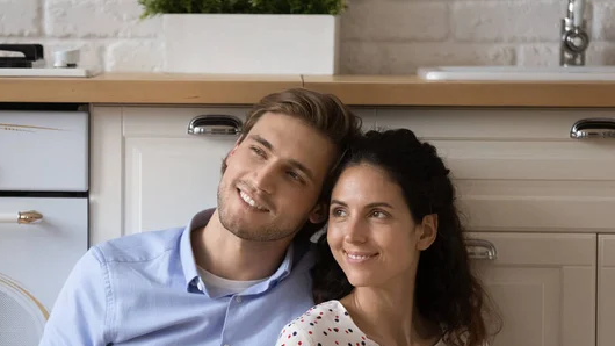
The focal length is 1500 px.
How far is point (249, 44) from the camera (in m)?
3.051
